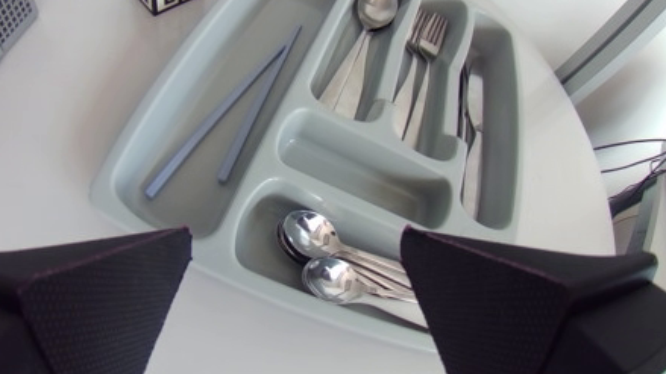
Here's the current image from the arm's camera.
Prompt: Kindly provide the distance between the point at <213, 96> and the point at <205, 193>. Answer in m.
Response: 0.081

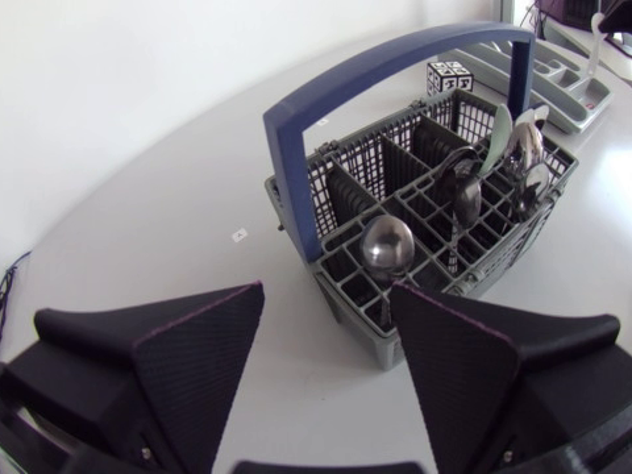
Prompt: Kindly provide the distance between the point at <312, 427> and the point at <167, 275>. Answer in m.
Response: 0.249

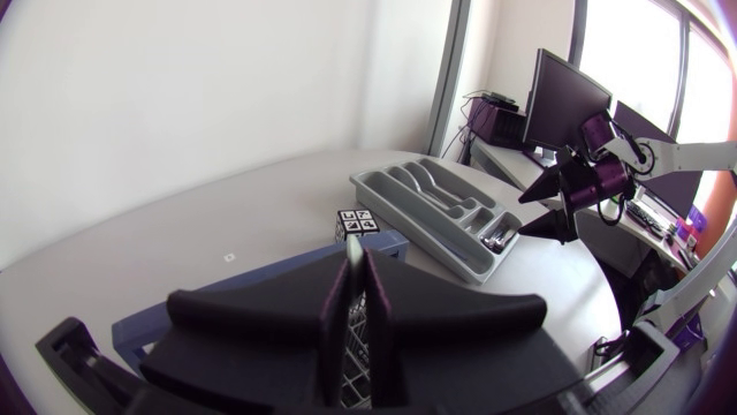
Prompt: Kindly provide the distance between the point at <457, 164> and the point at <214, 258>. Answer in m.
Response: 0.816

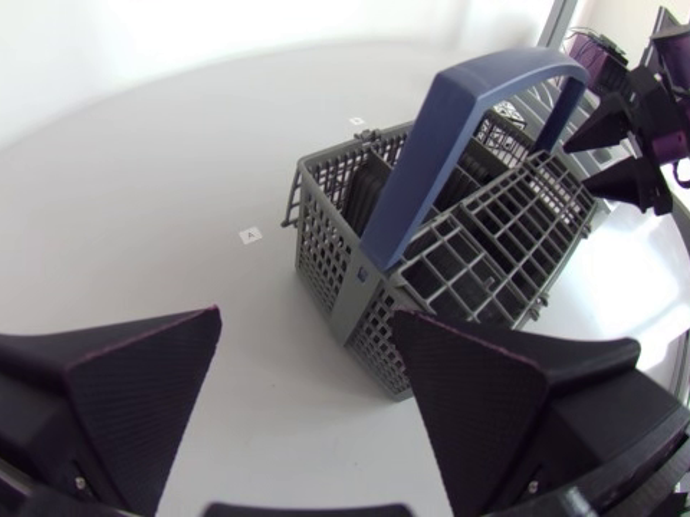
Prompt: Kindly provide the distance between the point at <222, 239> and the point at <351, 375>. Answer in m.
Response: 0.164

